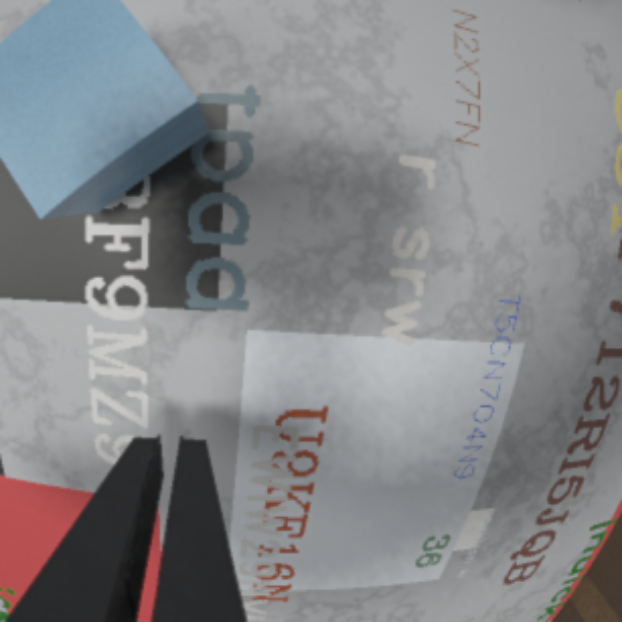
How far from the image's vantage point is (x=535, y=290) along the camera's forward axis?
0.103 meters

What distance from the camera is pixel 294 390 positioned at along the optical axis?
9.8 centimetres

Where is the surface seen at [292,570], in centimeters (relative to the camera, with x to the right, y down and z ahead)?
(-0.2, 7.8, 11.4)

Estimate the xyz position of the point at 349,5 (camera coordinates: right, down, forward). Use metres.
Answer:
(0.012, -0.066, 0.079)

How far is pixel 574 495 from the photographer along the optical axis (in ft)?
0.419

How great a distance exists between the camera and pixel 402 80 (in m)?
0.085

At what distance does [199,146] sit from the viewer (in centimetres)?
8.1

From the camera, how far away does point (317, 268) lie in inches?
3.62

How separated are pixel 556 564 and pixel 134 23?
0.213 meters

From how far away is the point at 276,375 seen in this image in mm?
97

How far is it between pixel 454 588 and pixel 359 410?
0.300 feet

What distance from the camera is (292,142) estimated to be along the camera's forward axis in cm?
8.4

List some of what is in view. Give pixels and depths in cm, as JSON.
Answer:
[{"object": "block", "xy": [82, 102], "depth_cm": 5.0}]

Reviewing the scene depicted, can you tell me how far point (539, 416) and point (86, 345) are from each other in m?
0.124
